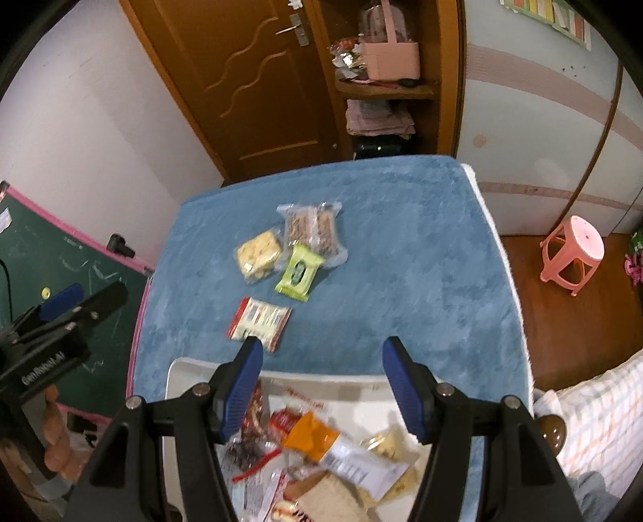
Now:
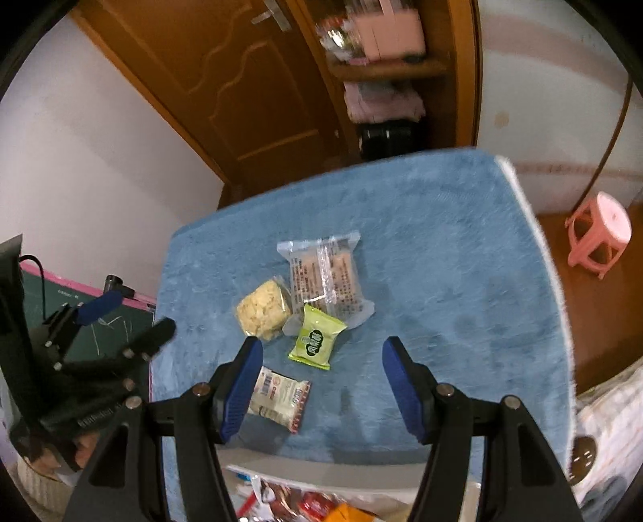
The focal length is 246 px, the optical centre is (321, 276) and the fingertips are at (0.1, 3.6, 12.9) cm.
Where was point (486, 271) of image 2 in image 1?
[440, 236]
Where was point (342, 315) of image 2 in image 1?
[322, 254]
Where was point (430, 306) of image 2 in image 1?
[393, 256]
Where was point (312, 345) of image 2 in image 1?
[297, 274]
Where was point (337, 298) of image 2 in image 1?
[319, 242]
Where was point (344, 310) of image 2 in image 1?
[324, 251]
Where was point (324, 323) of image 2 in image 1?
[308, 257]
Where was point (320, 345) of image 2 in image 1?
[303, 274]
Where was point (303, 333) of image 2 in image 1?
[290, 265]
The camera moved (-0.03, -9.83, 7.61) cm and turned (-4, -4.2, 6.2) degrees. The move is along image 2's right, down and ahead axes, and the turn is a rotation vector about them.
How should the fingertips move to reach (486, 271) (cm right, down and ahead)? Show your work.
In image 1: (440, 236)
Lens distortion: too large to triangulate
Depth ≈ 24.7 cm
Right of the camera ≈ 19.7 cm
Down from the camera ≈ -0.6 cm
From the fingertips = (right, down, depth) − fingertips = (19.7, -0.6, 24.7) − (0.1, 3.6, 12.9) = (19.6, -4.2, 11.8) cm
Between the fingers? no
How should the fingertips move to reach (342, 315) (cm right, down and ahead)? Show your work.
In image 1: (322, 254)
Lens distortion: small
Without the rotation = (322, 254) rotated by (4, 4.2, -6.2) degrees = (337, 236)
Parallax in y = 236 − 315 = -79 px
Pixels from centre = 236 − 276 = -40 px
Depth = (focal length × move down − pixels from centre × move ahead) ÷ parallax = (246 × (-9.83) − (-40) × 7.61) ÷ (-79) = (-2418.18 − (-304.4)) ÷ (-79) = -2113.78 ÷ (-79) = 26.8 cm
Right of the camera = (x − centre x) × depth ÷ focal length = (342 − 321) × 26.8 ÷ 246 = 2.3 cm
Down from the camera = (y − centre y) × depth ÷ focal length = (315 − 276) × 26.8 ÷ 246 = 4.2 cm
From the fingertips = (right, down, depth) − fingertips = (2.3, 4.2, 26.8) − (0.1, 3.6, 12.9) = (2.2, 0.6, 13.9) cm
Between the fingers? no
